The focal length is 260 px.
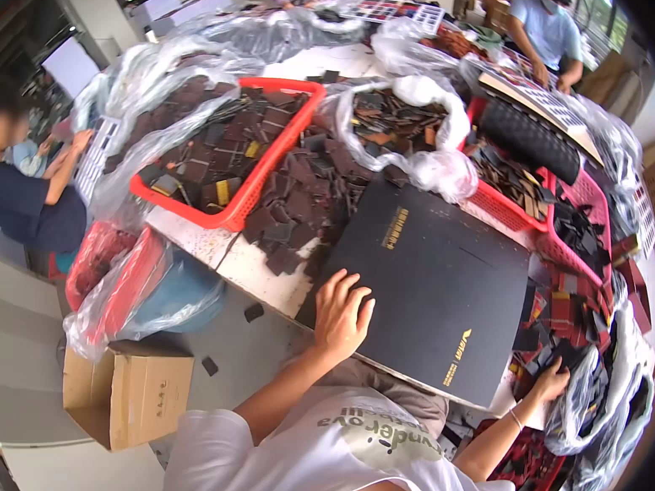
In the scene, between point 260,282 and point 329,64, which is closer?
point 260,282

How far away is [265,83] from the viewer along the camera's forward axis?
24.04 inches

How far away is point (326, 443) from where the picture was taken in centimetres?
21.3

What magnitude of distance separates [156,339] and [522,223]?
136.1 cm

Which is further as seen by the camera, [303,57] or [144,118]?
[303,57]

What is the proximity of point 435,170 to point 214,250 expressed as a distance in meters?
0.502

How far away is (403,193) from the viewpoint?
51.8cm

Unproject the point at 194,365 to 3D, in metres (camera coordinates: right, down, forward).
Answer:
(-0.678, 0.625, 1.106)

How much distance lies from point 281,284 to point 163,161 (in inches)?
17.11

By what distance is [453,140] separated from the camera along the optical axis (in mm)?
491

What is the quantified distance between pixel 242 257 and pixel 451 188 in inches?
18.14

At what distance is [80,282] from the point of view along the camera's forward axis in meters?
0.620

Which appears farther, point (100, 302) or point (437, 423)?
point (100, 302)

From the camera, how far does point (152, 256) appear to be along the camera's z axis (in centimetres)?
69.8

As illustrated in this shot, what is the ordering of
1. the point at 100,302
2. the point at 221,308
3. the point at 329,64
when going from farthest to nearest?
1. the point at 221,308
2. the point at 329,64
3. the point at 100,302

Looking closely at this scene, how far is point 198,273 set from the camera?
2.805 feet

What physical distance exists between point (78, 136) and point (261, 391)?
114.8 centimetres

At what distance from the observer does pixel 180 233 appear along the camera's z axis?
0.564m

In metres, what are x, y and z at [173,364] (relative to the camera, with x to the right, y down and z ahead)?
(-0.703, 0.558, 0.953)

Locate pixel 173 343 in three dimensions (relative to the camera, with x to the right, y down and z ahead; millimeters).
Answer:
(-719, 464, 1004)

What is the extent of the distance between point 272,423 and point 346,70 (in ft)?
3.635

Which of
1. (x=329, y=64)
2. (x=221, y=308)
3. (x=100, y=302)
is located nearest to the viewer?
(x=100, y=302)

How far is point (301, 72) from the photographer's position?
2.704ft
